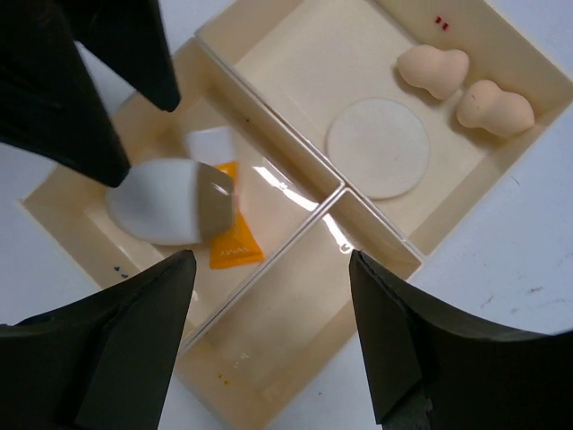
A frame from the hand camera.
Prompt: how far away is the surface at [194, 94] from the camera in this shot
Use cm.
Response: Its depth is about 29.5 cm.

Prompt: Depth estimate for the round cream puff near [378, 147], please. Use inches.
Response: Depth: 11.6 in.

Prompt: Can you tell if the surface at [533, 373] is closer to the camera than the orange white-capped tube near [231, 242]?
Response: yes

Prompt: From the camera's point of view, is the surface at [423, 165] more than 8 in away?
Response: yes

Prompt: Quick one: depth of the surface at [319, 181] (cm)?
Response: The camera is 27.8 cm from the surface at [319, 181].

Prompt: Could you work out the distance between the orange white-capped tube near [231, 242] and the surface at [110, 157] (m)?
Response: It's about 0.143 m.

